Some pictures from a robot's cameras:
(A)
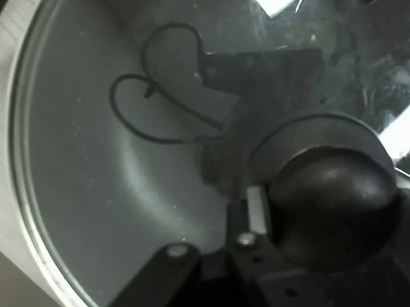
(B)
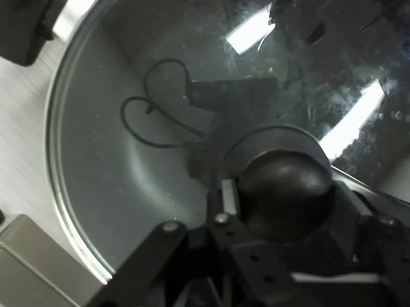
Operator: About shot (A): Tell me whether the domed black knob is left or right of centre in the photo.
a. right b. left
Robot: a
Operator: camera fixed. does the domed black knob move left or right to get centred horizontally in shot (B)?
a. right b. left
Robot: b
